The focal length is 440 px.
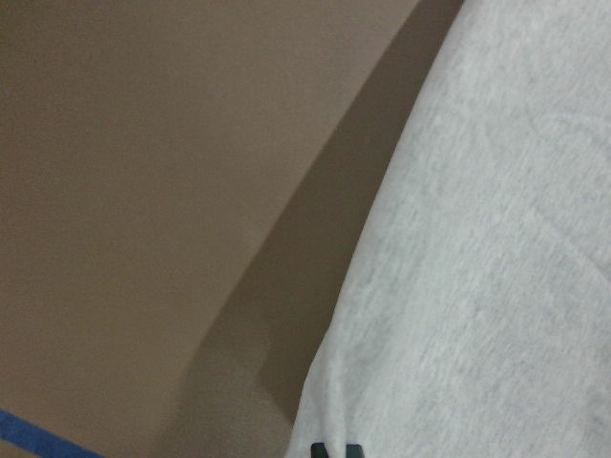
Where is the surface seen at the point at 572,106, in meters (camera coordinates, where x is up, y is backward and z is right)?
(0.058, -0.205, 0.123)

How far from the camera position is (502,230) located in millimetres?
204

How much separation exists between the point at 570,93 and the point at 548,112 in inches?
0.58

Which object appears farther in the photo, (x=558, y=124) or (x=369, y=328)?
(x=558, y=124)

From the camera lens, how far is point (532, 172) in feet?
0.670

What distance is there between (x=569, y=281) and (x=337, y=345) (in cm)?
13.0

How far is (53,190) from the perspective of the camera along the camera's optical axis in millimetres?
159

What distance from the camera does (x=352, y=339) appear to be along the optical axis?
0.169 meters

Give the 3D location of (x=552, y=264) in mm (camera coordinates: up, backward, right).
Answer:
(-16, -214, 119)

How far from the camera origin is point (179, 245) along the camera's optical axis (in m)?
0.173

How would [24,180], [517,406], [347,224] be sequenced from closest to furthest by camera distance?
[24,180] → [347,224] → [517,406]

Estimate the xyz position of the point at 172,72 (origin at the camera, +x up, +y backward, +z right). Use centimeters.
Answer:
(5.9, -16.4, -4.9)

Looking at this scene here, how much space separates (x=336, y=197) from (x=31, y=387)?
13.8cm

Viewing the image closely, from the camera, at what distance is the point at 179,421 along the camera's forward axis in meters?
0.182

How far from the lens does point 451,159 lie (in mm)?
191

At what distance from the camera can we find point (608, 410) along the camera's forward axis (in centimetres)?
23.6

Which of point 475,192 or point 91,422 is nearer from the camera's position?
point 91,422

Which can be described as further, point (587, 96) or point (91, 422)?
point (587, 96)

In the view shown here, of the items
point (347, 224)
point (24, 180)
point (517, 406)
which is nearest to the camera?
point (24, 180)

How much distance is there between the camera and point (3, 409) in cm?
16.4

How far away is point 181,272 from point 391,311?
85 mm

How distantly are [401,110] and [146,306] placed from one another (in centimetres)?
13.2

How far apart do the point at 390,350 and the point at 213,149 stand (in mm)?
108
